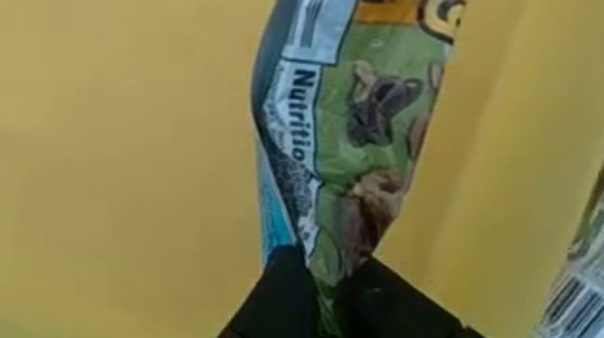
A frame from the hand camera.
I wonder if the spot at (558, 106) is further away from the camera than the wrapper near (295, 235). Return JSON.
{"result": true}
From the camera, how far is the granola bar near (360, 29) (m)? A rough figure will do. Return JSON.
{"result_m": 0.10}
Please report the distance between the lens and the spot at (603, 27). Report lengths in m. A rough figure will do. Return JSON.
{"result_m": 0.17}
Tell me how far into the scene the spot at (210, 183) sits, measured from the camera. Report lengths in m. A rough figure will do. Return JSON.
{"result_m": 0.19}
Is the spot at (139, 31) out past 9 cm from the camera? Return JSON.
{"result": true}
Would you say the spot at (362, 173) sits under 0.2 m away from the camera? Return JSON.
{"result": true}
